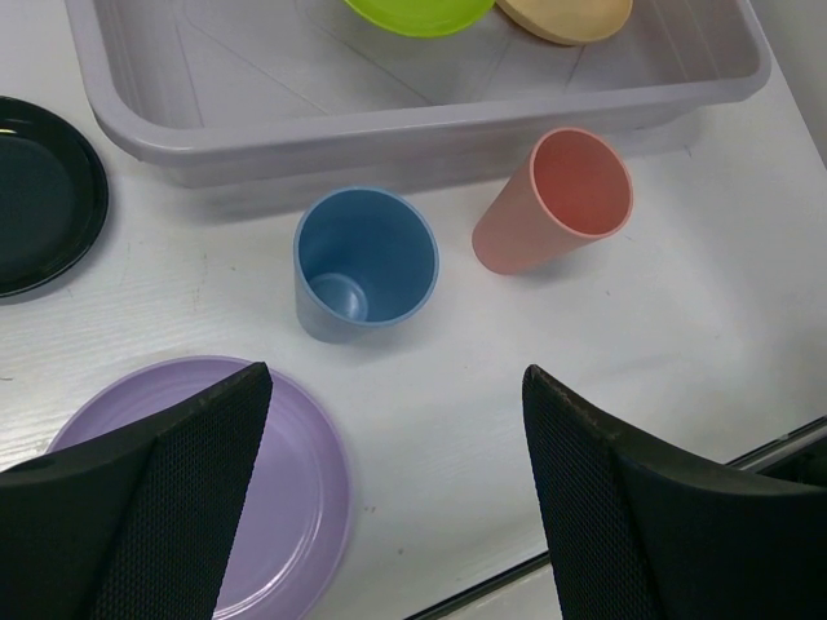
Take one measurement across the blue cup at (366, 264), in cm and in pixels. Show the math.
Actual span ≈ 8.9 cm
Edge pixels: (362, 188), (370, 331)
Span in the image = √((370 − 362)² + (331 − 188)²) = 143 px
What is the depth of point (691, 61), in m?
0.553
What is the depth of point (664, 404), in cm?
49.5
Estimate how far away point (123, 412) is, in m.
0.336
